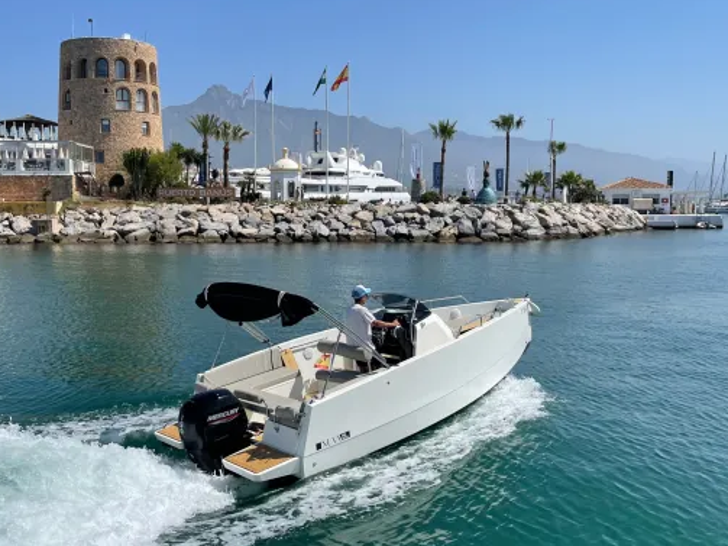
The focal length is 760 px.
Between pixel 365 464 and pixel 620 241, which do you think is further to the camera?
pixel 620 241

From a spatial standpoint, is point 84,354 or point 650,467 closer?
point 650,467

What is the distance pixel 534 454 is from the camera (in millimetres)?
13089

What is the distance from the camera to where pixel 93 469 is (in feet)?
34.0

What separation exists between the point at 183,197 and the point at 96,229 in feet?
44.9

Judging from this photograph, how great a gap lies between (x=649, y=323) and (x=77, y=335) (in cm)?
1842

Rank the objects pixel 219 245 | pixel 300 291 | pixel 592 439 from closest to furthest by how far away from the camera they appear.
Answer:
1. pixel 592 439
2. pixel 300 291
3. pixel 219 245

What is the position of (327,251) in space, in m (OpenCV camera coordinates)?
(-2.49, -1.48, 51.84)

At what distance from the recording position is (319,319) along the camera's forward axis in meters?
24.5

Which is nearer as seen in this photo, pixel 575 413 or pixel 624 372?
pixel 575 413

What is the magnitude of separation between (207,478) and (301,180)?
68842 millimetres

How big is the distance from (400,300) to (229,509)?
20.3ft

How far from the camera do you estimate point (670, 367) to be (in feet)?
64.6

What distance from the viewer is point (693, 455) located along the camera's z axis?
13247 mm

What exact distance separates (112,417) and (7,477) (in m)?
4.01

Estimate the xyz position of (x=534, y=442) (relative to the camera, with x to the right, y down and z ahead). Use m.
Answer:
(3.00, 2.99, 13.64)

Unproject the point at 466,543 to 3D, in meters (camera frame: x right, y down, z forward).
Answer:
(1.31, 3.47, 9.89)

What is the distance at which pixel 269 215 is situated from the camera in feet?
206

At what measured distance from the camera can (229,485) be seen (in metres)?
10.6

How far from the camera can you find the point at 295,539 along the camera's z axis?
962 centimetres

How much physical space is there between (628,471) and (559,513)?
2173 mm

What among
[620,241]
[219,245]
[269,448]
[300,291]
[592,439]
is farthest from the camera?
[620,241]

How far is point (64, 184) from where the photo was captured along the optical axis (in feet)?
200
